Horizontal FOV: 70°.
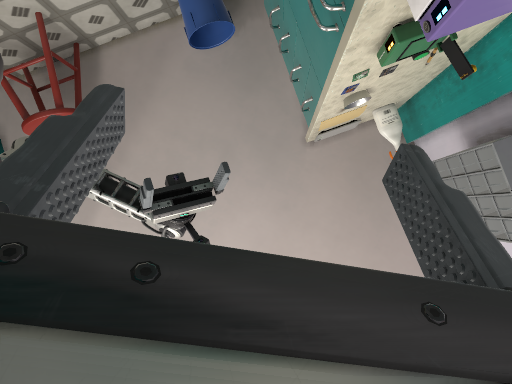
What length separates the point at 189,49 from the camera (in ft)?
6.562

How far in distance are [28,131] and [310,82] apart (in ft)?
4.339

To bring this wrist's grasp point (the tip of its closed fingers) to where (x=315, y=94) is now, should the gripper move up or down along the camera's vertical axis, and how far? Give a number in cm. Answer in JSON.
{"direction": "up", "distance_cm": 35.5}

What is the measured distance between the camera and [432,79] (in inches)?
56.64

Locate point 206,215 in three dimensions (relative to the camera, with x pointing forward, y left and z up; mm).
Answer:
(1954, 263, -125)

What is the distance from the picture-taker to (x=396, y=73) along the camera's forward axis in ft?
3.786

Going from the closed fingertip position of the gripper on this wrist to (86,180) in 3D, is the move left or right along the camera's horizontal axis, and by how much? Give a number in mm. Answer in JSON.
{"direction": "left", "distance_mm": 55}

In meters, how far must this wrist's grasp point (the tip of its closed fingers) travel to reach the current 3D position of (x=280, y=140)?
1.817

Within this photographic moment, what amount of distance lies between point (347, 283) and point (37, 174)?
77mm

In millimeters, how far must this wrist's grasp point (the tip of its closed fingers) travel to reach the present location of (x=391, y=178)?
56

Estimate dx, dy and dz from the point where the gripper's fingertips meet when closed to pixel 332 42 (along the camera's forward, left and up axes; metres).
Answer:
(0.821, -0.199, 0.373)

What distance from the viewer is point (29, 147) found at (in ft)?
0.323

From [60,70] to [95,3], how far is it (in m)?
0.518

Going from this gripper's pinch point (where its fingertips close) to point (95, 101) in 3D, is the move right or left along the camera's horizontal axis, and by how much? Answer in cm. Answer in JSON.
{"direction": "left", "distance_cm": 5.7}

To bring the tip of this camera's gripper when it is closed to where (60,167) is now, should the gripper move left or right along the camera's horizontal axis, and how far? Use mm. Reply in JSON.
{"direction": "left", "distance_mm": 54}

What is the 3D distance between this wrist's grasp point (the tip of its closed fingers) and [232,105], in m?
1.877

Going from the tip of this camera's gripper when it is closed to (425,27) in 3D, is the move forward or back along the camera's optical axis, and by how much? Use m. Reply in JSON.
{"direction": "forward", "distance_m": 0.465}

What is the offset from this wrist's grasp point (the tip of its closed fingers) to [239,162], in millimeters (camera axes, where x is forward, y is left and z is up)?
(1804, 91, 135)

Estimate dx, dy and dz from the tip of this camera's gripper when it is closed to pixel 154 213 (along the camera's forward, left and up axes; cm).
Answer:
(45.3, 17.0, -5.8)

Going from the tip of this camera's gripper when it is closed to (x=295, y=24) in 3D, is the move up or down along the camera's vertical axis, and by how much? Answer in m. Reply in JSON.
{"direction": "up", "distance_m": 0.588}
